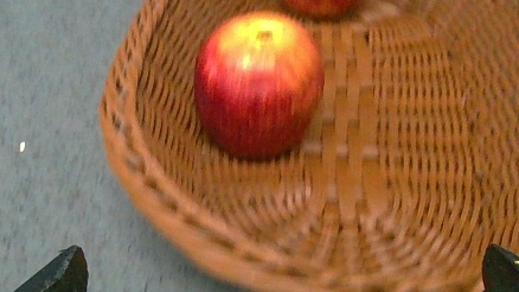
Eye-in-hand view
The lateral correction needed for the wicker basket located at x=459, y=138 is to the right.
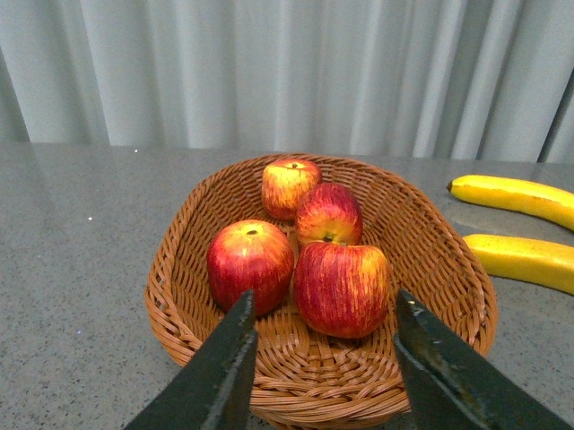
The lateral correction needed for the curved banana located at x=531, y=260 is to the right.
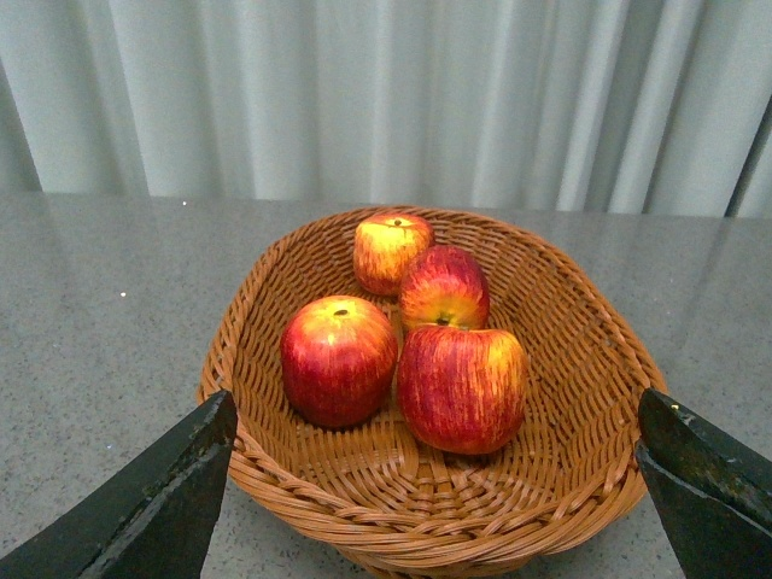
The lateral correction needed for the gripped apple located at x=339, y=343 is to the left.
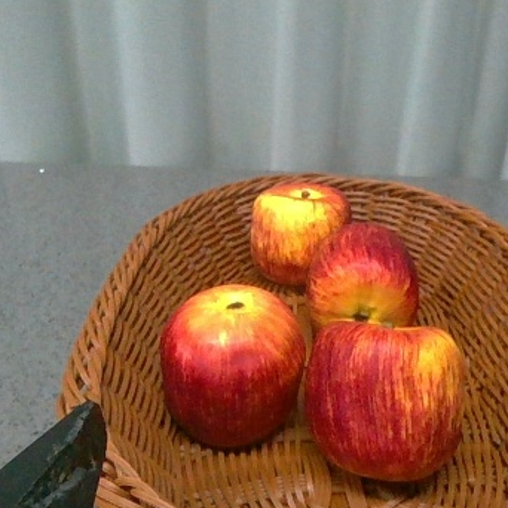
The lateral correction needed for the gripped apple located at x=233, y=340 is to the left.
